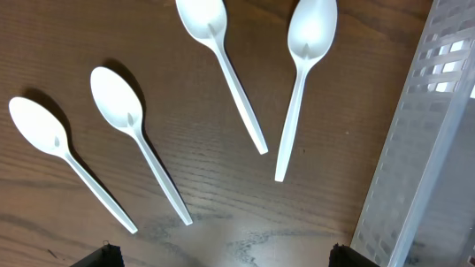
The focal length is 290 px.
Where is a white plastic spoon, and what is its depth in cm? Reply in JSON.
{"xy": [40, 127], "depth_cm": 26.9}
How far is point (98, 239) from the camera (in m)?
0.30
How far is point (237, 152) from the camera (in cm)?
27.1
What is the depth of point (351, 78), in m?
0.25
